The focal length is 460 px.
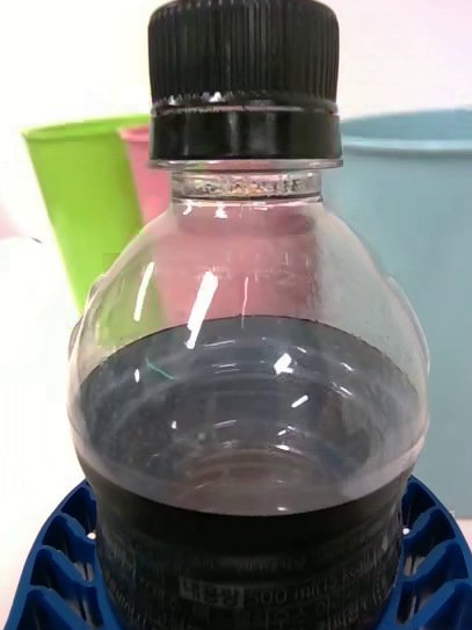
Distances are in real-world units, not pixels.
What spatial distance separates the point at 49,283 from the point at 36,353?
0.746 feet

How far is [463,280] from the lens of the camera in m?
0.21

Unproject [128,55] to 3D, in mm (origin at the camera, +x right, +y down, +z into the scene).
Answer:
(-127, -307, 534)

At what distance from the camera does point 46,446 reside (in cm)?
38.5

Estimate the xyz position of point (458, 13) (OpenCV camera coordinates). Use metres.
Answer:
(0.157, -0.213, 0.313)

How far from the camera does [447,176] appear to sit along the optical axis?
189mm

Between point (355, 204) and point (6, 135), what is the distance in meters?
0.78

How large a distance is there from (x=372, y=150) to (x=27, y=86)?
2.251 ft

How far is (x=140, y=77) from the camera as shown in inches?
21.11

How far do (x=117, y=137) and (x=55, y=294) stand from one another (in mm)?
354

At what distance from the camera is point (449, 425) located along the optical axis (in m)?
0.25

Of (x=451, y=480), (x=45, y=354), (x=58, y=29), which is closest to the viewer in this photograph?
(x=451, y=480)

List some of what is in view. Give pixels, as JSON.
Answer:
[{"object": "bottle", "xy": [251, 403]}]

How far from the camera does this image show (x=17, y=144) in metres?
0.79

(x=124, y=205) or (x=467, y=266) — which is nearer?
(x=467, y=266)

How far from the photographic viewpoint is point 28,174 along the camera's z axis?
32.15 inches

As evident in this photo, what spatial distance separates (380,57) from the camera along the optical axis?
0.36 m

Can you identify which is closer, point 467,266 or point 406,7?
point 467,266
